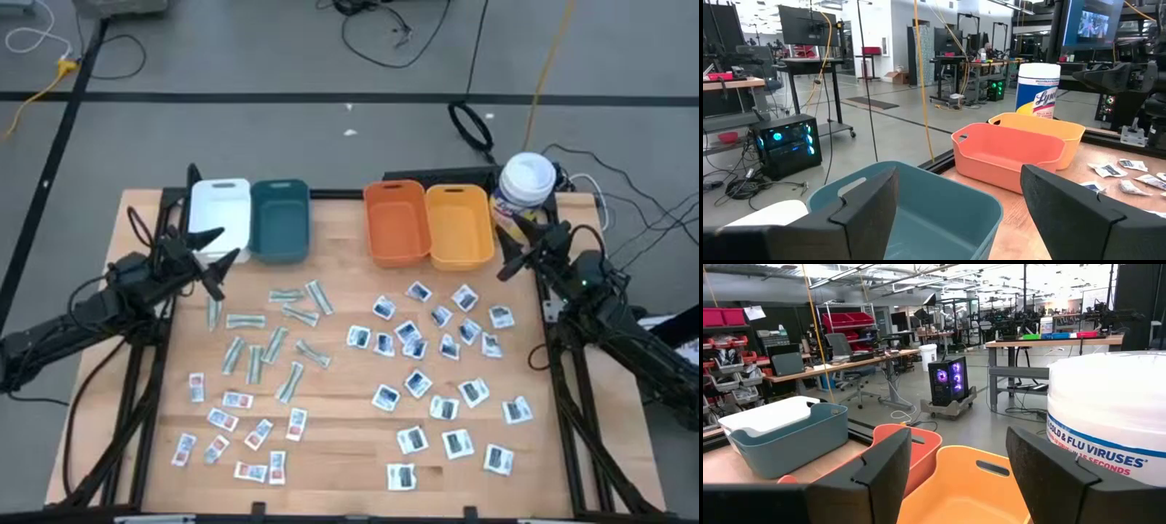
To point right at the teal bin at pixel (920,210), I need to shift 3.5 cm to the left and 17.1 cm down.
